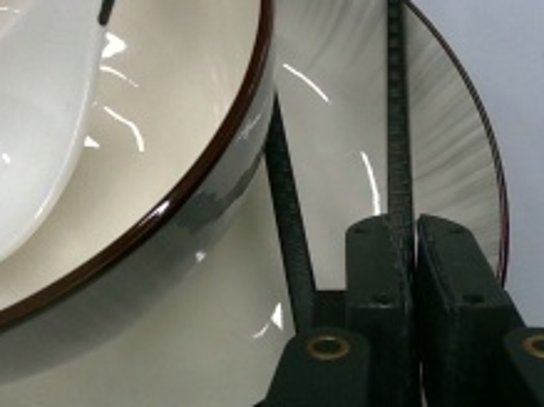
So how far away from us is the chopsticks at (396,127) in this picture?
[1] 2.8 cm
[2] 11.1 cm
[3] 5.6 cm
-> 2
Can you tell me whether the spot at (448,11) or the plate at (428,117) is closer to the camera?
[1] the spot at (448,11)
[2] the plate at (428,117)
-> 2
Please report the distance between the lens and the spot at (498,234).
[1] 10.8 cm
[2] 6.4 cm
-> 1
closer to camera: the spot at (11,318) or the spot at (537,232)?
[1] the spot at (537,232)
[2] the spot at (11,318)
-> 2
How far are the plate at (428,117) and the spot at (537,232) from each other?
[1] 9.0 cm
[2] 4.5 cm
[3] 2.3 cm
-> 2
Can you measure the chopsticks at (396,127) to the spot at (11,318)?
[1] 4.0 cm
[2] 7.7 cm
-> 2
